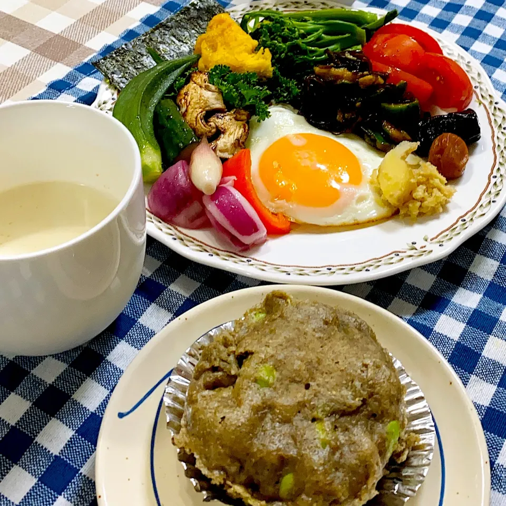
Q1. Which lies at a shorter distance from the camera: the green vegetable garnish at [310, 35] or the fried egg?
A1. The fried egg

Q2. Which is at less depth: the purple pickled onion at [177, 198] or the stir-fried eggplant at [359, 101]?
A2. The purple pickled onion

Q3. Does the purple pickled onion at [177, 198] stretch wider than 4.8 centimetres?
A3. No

Q4. How far are the fried egg at [313, 172] and the stir-fried eggplant at [359, 101] from each other? Give it in centimeters. Round it. Spell it out.
A4. Six centimetres

